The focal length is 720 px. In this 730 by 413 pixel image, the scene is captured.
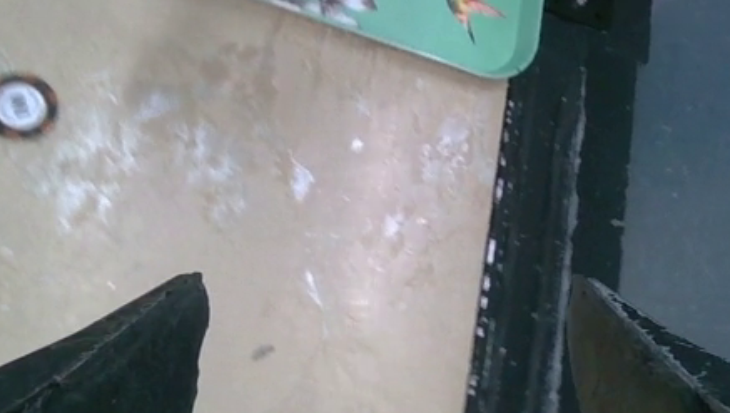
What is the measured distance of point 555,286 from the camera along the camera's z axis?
1.699 feet

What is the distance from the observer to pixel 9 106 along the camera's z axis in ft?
1.405

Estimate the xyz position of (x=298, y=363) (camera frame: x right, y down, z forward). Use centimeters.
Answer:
(-4.0, 9.7, 45.4)

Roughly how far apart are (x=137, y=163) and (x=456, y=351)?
0.240 meters

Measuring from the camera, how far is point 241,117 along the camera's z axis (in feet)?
1.552

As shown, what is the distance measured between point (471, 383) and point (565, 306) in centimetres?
9.0

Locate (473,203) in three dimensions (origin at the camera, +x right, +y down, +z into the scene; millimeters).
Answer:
(79, -3, 515)

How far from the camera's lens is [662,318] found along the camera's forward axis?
0.539 m

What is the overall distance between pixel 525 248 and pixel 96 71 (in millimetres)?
310

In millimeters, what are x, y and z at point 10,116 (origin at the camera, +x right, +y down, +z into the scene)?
(-203, -52, 428)

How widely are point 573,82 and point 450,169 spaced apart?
135 mm

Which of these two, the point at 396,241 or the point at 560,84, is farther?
the point at 560,84

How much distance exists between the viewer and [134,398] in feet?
0.375

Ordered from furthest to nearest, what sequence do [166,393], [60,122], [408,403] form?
1. [408,403]
2. [60,122]
3. [166,393]

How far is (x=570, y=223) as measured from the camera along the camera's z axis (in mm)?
529

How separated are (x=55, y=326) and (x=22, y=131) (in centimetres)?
11.4

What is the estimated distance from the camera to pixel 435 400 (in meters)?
0.477

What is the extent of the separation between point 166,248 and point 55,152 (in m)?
0.084

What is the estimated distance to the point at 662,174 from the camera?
0.568 metres

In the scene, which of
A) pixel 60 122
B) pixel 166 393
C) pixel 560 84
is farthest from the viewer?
pixel 560 84

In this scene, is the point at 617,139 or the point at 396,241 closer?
the point at 396,241

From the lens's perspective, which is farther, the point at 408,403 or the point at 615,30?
the point at 615,30

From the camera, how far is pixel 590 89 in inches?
22.08
